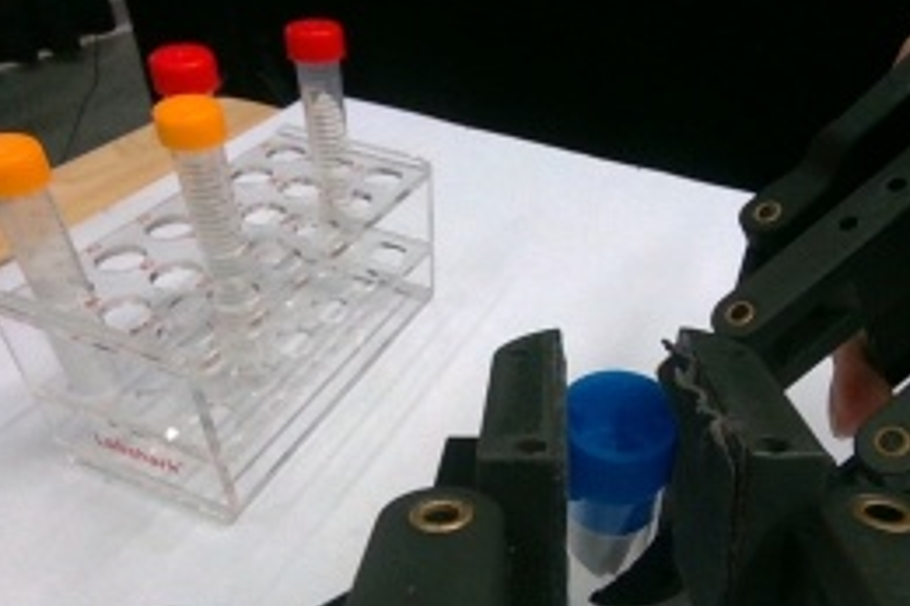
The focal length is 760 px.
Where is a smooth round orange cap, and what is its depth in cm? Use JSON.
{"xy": [1, 159], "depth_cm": 21.2}
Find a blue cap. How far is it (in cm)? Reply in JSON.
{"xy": [621, 418], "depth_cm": 9.3}
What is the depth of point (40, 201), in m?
0.222
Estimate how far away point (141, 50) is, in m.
1.318
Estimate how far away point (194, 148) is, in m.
0.244
